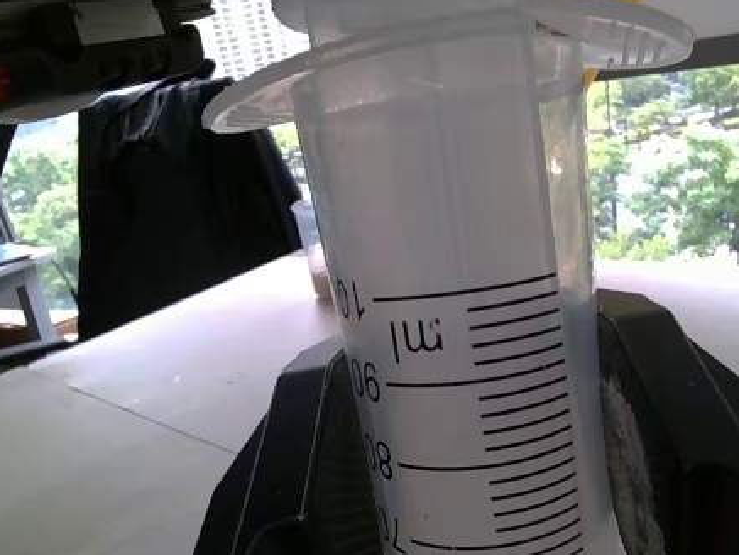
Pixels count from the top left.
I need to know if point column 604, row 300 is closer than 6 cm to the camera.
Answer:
No.
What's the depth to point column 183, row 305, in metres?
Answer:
It's 0.705 m away.
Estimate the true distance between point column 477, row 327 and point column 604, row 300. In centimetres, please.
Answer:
About 2.4 cm.
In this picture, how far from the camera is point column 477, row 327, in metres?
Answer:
It's 0.076 m away.
